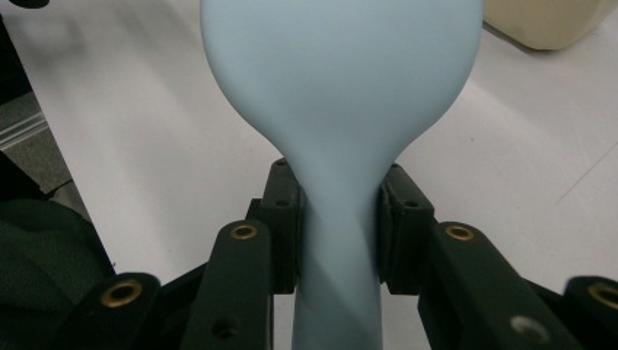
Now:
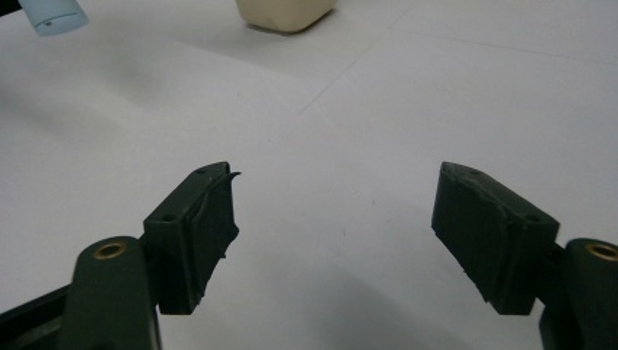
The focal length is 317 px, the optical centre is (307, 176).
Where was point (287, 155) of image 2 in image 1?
[547, 266]
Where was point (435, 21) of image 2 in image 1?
out of view
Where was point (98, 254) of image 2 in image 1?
on the gripper
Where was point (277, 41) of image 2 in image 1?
[513, 58]
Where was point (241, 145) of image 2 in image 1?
[485, 227]
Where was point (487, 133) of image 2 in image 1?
out of view
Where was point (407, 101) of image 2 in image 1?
out of view
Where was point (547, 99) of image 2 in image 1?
out of view
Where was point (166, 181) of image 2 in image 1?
hidden
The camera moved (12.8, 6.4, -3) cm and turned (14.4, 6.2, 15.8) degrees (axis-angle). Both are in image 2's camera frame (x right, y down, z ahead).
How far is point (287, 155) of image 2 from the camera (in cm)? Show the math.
In image 1: (547, 266)
Lens distortion: small
With the camera's turn undone = (547, 266) rotated by (-14.4, -6.2, -15.8) degrees = (539, 281)
Shift in x = 539 - 287 = 252 px
Pixels from centre = 539 - 307 = 232 px
Depth = (focal length * move right - pixels from centre * move ahead) / shift = (317 * 12.8 - 232 * (-3)) / 252 = (4057.6 - (-696)) / 252 = 4753.6 / 252 = 18.9 cm
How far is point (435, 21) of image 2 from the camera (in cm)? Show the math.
In image 1: out of view, so can't triangulate
Depth: about 27.5 cm
